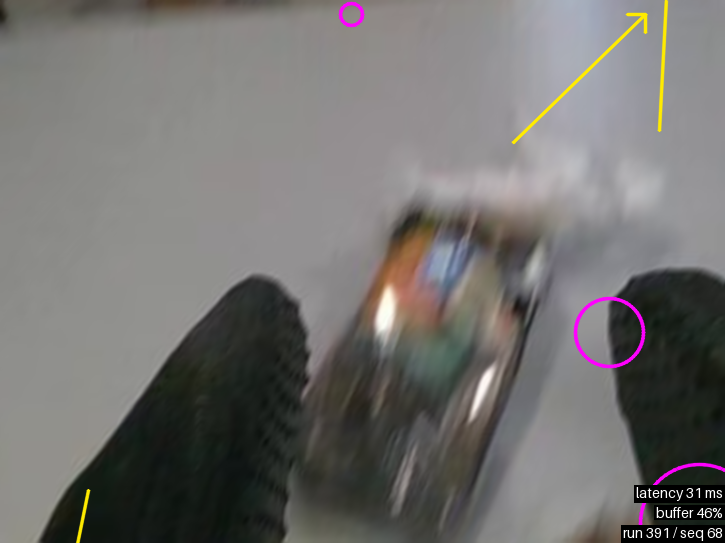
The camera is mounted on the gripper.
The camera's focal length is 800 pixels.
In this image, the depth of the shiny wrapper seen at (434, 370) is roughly 23 centimeters.
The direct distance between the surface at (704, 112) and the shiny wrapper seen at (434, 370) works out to 22 centimeters.
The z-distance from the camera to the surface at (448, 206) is 28 centimeters.
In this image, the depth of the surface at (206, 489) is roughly 7 centimeters.
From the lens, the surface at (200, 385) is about 8 centimeters away.
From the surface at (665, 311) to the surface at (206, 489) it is 5 centimeters.
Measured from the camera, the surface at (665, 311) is 9 centimeters away.
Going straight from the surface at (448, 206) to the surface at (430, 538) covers 12 centimeters.
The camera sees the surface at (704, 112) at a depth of 37 centimeters.
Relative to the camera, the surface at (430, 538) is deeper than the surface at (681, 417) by 13 centimeters.
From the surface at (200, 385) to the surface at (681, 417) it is 5 centimeters.
